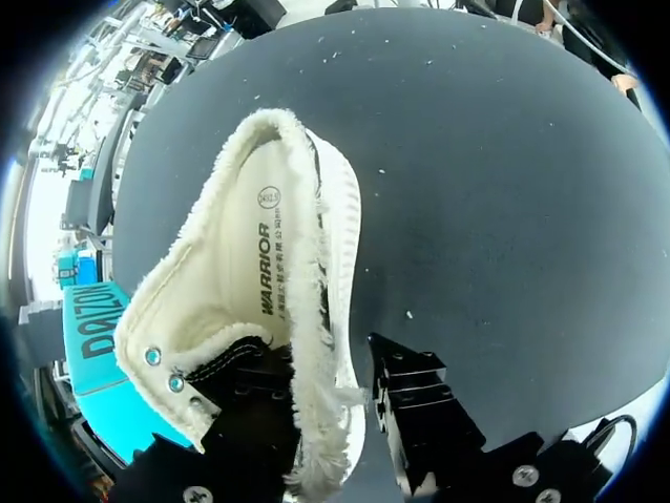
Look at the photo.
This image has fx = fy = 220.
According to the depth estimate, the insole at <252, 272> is 11 centimeters from the camera.
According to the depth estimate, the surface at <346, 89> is 12 centimeters from the camera.
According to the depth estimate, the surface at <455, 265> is 11 centimeters from the camera.
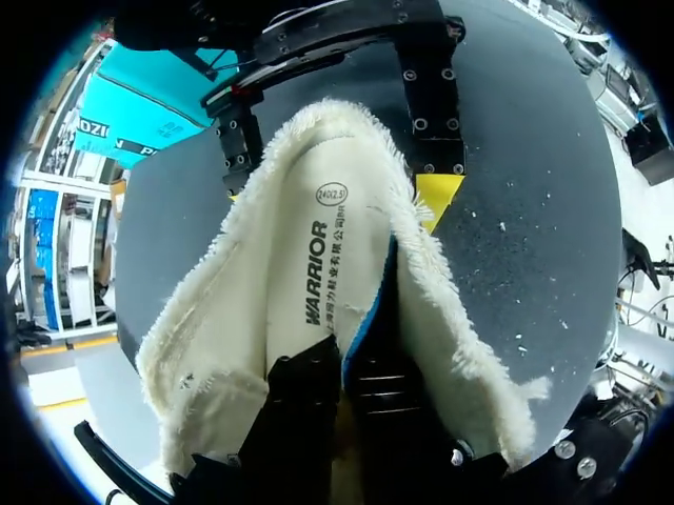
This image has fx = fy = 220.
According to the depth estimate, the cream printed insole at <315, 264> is 10 centimeters from the camera.
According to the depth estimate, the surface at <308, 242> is 10 centimeters from the camera.
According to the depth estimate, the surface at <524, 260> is 10 centimeters from the camera.
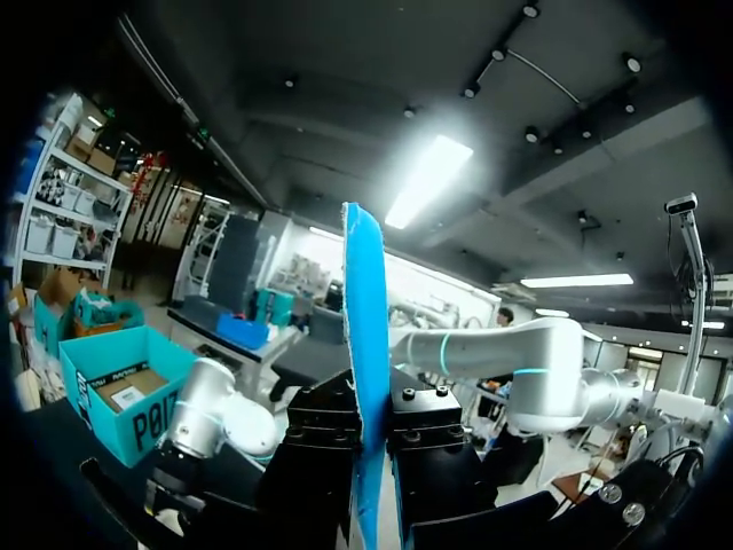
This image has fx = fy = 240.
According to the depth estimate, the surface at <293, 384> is 119 centimeters from the camera.
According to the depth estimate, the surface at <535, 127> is 134 centimeters from the camera.
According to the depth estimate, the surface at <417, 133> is 203 centimeters from the camera.
